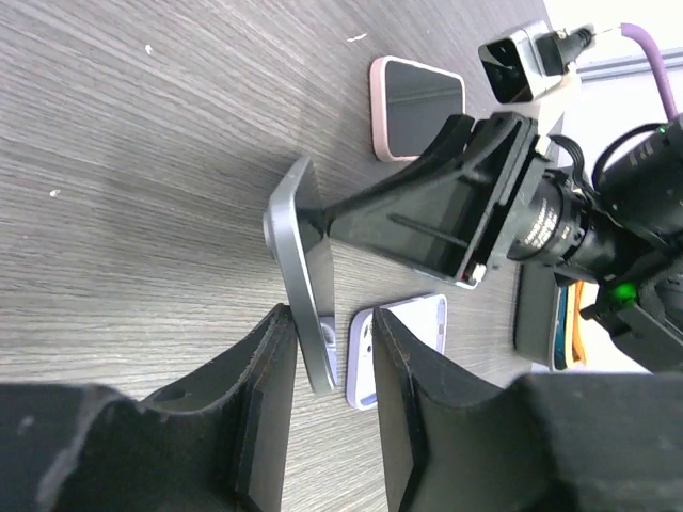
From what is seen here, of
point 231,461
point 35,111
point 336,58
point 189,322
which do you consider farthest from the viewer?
point 336,58

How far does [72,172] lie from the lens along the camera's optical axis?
157mm

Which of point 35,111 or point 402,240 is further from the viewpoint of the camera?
point 402,240

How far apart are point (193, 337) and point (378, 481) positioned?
24.5cm

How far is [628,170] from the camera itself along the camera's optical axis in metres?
0.24

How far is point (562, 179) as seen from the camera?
0.27 m

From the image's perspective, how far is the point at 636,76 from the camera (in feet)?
2.62

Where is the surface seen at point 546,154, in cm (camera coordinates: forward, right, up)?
(22.8, 11.2, 5.7)

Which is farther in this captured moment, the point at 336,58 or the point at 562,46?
the point at 336,58

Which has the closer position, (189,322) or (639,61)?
(189,322)

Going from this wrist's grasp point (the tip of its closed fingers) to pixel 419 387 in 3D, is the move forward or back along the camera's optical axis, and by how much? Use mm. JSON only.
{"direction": "back", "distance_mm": 77}

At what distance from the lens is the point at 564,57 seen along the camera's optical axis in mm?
237

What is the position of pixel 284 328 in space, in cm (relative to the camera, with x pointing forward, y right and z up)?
(11.4, -1.6, -1.9)

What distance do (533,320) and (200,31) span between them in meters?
0.61

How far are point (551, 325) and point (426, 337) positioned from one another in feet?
1.04

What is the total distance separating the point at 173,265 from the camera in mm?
193

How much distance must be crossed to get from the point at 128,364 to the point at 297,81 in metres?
0.18

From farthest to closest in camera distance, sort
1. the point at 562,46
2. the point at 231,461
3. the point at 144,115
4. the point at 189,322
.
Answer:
1. the point at 562,46
2. the point at 189,322
3. the point at 144,115
4. the point at 231,461

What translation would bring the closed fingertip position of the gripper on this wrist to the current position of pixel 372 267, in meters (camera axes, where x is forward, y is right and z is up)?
(0.179, 0.027, 0.011)

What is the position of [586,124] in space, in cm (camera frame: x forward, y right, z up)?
(84.1, 49.4, 27.2)

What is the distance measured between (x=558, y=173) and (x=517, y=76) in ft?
0.22

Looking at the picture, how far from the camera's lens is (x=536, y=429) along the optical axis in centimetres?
3.2

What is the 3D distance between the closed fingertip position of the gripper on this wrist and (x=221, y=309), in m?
0.09

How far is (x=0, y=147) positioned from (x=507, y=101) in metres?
0.27

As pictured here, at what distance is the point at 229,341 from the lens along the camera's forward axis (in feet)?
0.73

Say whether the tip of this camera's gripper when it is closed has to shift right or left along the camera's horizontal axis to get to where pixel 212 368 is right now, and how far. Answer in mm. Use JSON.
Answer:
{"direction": "left", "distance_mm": 23}

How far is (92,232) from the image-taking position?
0.16 meters
